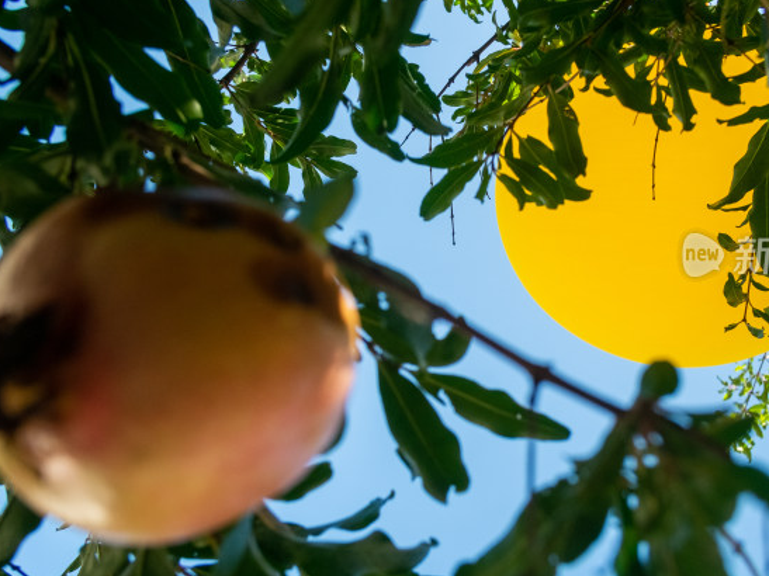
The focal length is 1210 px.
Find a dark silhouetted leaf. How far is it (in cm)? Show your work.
Pixel: (422, 436)
Edge pixels: (380, 363), (457, 491)
Size in pixels = sqrt((457 - 380)^2 + (491 - 363)^2) = 149 px
True size ≈ 5.0 cm
Distance = focal length * true size / size in pixels = 1210 * 5.0 / 149 = 40.6 cm
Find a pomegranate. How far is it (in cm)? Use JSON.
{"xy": [153, 363], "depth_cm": 26.0}
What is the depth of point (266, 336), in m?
0.268
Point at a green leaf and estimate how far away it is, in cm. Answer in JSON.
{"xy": [317, 18], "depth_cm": 32.1}
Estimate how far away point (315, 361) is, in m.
0.274
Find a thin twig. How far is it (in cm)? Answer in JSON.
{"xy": [414, 294], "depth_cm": 29.5}
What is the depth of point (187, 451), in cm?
26.1
